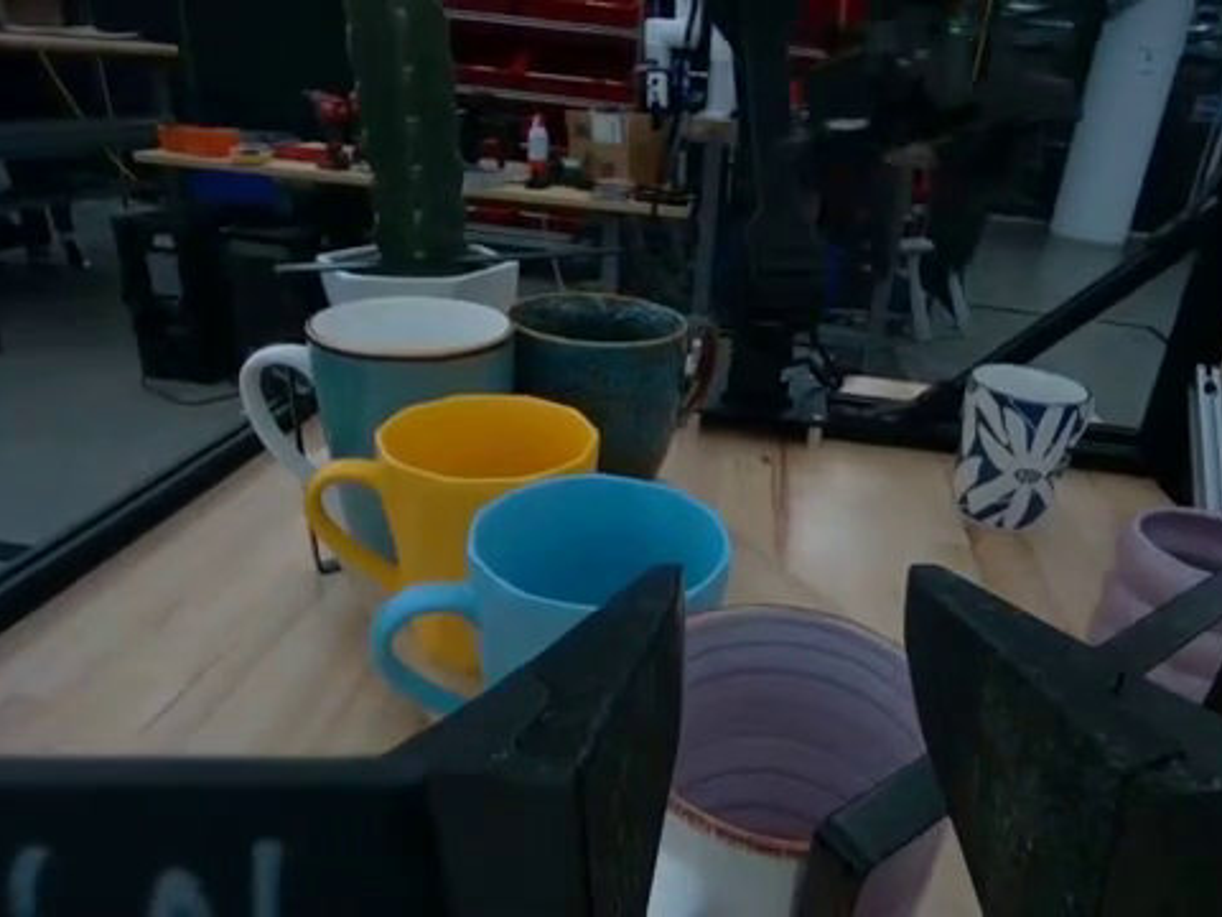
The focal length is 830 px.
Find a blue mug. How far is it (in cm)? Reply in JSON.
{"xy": [579, 531], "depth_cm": 31.5}
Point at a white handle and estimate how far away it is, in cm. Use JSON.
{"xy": [283, 355], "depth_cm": 40.7}
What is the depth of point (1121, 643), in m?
0.189
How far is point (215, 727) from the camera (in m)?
0.369
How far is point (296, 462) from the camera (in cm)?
43.4
